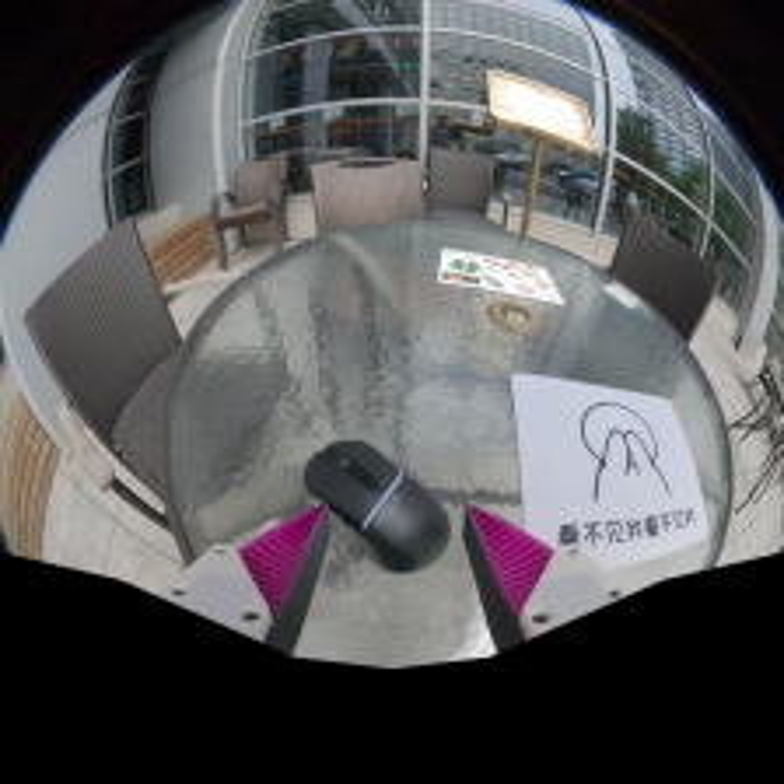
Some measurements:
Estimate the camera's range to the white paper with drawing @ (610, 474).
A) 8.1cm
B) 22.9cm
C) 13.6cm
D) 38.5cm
B
